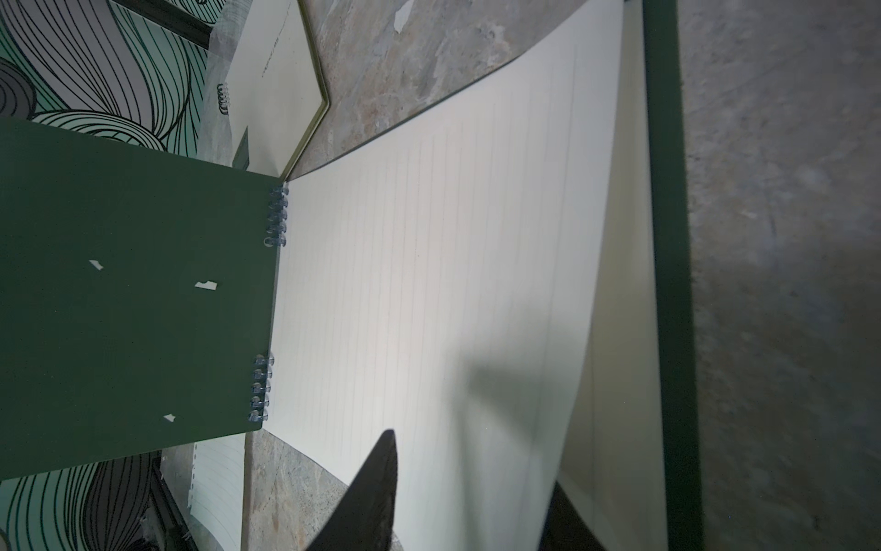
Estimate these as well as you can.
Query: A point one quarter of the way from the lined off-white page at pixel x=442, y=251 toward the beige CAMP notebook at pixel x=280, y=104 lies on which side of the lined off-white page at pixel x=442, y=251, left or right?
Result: left
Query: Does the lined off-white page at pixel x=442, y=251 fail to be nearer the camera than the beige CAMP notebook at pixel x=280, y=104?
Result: no
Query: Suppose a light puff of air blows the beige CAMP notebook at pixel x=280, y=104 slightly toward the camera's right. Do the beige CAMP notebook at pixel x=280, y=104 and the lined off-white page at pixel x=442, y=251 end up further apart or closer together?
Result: closer together
